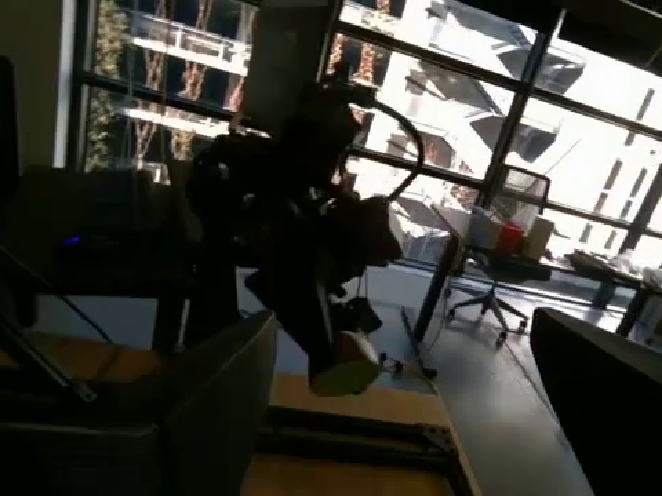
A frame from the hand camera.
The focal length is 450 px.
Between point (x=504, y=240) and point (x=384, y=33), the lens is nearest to point (x=504, y=240).
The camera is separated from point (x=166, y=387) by 0.07 meters.
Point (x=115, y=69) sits 3.33 meters from the camera.
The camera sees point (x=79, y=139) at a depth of 3.43 meters.
